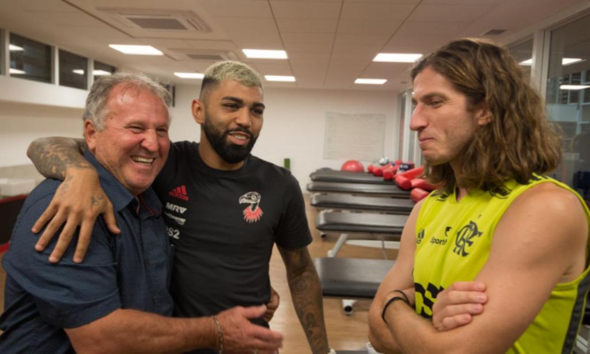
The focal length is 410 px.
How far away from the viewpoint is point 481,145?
3.60ft

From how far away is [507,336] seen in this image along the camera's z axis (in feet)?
2.98

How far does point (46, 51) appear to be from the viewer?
6402mm

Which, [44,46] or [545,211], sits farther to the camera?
[44,46]

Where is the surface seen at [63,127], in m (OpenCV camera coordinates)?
(-4.21, -0.89, 7.52)

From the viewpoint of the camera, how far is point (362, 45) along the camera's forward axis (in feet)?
17.8

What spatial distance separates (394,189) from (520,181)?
5336mm

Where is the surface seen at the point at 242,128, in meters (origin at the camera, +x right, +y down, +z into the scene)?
(-0.20, -0.18, 1.56)

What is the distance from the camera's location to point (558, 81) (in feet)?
13.1

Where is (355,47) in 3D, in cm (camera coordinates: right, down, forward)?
(81, -174, 557)

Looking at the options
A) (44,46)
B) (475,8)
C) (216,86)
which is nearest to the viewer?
(216,86)

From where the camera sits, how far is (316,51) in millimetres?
5949

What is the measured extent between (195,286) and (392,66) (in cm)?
619

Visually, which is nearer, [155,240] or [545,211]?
[545,211]

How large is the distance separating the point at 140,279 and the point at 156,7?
3.61 meters

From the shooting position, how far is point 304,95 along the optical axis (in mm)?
11219

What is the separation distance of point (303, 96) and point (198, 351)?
10169mm

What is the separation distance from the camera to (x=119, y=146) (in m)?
1.24

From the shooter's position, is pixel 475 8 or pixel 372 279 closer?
pixel 372 279

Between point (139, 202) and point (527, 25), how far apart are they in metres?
4.55

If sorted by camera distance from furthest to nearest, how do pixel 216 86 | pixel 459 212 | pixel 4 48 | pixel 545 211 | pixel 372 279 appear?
pixel 4 48 → pixel 372 279 → pixel 216 86 → pixel 459 212 → pixel 545 211

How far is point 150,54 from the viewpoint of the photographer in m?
6.80

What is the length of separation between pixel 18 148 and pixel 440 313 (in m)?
6.70
